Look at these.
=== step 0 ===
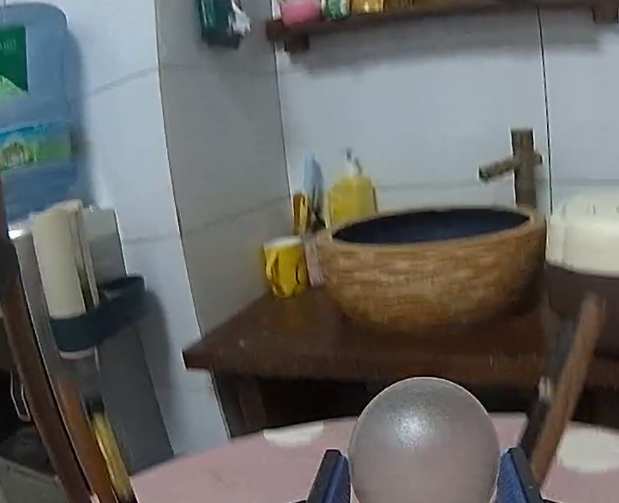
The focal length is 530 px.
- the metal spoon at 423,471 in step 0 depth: 108 millimetres
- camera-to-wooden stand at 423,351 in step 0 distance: 721 millimetres
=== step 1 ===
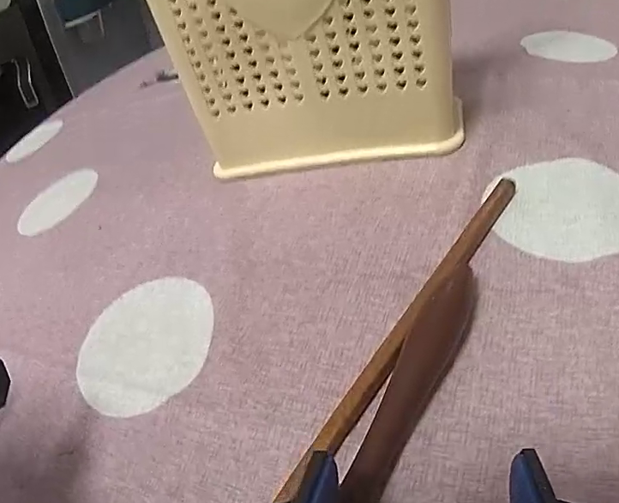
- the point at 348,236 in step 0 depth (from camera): 965 millimetres
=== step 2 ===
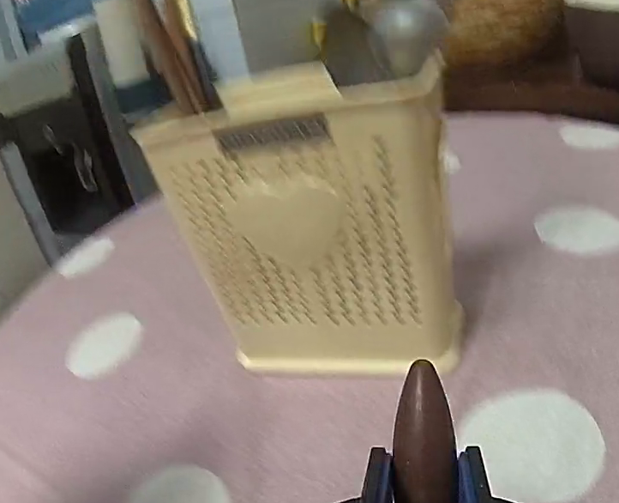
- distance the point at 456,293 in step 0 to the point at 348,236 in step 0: 296 millimetres
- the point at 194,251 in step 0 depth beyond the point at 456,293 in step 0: 239 millimetres
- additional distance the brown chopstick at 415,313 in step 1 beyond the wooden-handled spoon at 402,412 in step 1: 27 millimetres
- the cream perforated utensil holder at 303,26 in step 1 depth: 220 millimetres
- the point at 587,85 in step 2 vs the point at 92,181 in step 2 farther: the point at 92,181 in step 2
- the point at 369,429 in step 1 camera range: 145 millimetres
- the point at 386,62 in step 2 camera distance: 237 millimetres
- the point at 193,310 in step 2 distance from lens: 401 millimetres
